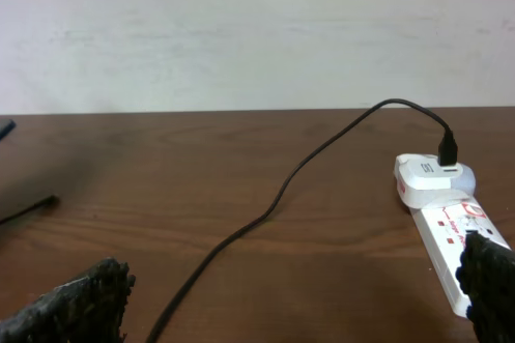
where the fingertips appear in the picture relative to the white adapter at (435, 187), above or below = below
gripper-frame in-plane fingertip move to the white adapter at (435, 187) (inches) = 5.7 to the right and 3.4 down
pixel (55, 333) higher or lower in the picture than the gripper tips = lower
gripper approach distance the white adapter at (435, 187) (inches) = 7.9
